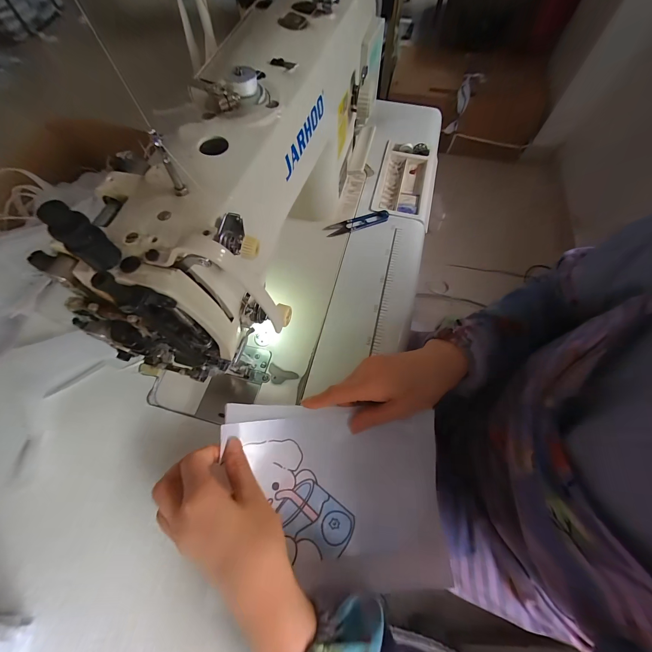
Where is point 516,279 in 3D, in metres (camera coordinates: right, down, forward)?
(0.877, -0.213, 1.325)

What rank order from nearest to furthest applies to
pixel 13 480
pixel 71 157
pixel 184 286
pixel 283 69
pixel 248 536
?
pixel 184 286
pixel 248 536
pixel 283 69
pixel 13 480
pixel 71 157

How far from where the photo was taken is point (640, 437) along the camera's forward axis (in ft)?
0.598

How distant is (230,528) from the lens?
215 mm

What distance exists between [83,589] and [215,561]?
18.7 cm

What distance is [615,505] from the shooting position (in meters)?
0.194

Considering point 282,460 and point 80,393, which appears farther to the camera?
point 80,393

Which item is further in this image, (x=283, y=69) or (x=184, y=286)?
(x=283, y=69)

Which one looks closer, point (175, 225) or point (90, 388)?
point (175, 225)

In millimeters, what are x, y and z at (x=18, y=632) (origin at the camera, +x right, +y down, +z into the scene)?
(-267, 266, 250)

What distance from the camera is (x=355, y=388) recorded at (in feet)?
0.960

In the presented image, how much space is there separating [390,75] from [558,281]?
1724 mm

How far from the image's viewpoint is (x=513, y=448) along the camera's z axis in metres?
0.304

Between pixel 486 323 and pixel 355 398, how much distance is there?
0.181 metres

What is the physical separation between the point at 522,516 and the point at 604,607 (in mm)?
83

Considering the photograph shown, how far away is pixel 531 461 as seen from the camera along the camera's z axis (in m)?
0.268

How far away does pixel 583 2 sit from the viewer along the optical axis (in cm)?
133.9

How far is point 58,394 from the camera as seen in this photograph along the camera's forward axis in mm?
341

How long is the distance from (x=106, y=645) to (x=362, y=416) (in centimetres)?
30.9

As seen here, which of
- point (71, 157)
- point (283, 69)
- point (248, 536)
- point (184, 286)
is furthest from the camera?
point (71, 157)

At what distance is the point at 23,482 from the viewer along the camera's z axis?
302 mm

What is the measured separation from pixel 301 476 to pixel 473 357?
21.8 centimetres

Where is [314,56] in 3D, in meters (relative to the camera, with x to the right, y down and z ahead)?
(-0.013, -0.296, 0.316)
